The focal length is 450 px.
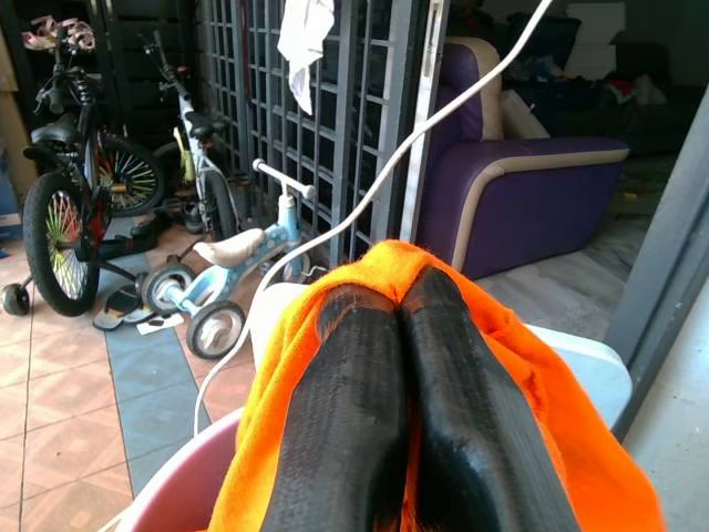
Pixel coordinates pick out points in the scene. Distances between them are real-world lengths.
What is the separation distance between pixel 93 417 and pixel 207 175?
0.861 meters

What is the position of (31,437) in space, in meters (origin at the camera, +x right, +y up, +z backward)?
(-0.740, -0.411, -1.032)

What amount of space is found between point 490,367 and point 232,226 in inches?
59.62

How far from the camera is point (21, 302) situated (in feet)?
4.544

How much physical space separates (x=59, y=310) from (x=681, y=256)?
1.463 meters

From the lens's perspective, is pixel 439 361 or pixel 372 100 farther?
pixel 372 100

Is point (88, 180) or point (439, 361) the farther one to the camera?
point (88, 180)

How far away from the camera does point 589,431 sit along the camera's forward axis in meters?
0.108

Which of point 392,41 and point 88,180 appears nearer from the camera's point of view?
point 392,41

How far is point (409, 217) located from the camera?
4.422 ft

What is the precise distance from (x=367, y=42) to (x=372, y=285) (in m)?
1.199

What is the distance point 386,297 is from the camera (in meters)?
0.086

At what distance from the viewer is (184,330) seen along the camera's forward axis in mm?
1374

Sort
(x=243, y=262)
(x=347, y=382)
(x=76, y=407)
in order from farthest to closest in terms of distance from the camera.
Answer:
1. (x=243, y=262)
2. (x=76, y=407)
3. (x=347, y=382)

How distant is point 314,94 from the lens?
141.9 centimetres

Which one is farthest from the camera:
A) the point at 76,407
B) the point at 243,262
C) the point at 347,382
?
the point at 243,262

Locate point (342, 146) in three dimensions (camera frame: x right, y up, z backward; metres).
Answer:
(-0.030, 0.326, -1.310)

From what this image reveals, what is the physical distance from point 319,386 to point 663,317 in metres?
0.734

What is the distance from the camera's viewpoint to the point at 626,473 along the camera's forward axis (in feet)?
0.352

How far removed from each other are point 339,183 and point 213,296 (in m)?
0.501

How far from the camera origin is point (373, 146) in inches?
50.98

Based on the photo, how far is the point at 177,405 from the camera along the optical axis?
1128 mm

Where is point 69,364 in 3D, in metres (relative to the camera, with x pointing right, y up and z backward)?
(-0.778, -0.289, -1.227)
